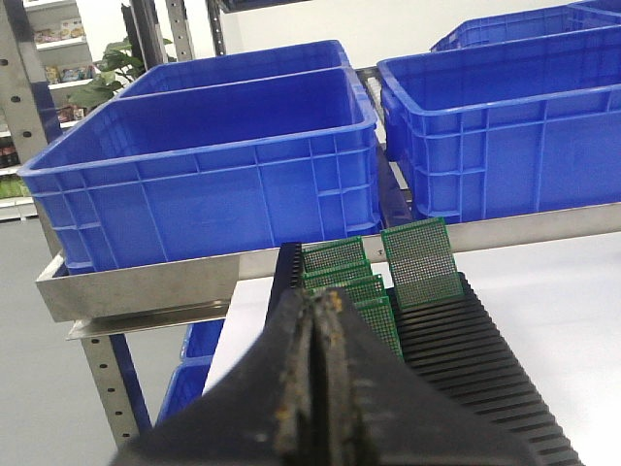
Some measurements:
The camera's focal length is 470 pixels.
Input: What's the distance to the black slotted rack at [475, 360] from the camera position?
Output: I'd estimate 14.0 in.
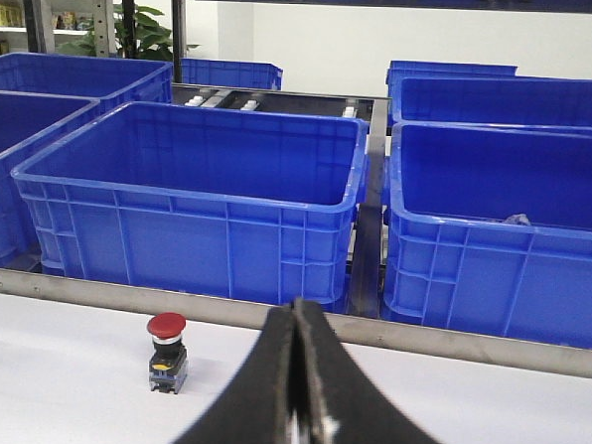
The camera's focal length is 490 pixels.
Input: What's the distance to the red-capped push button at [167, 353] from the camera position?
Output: I'd estimate 19.6 in.
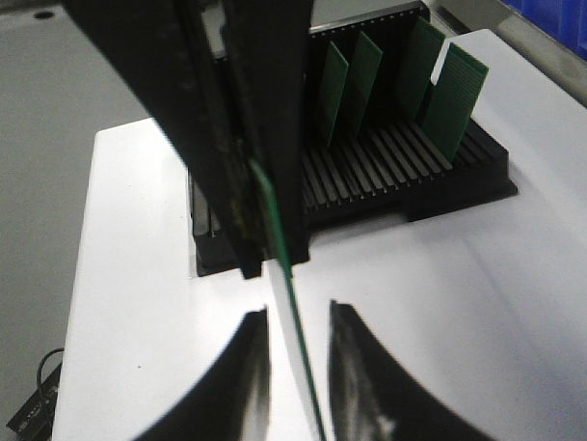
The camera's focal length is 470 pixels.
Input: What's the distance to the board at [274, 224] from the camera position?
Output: I'd estimate 4.1 in.
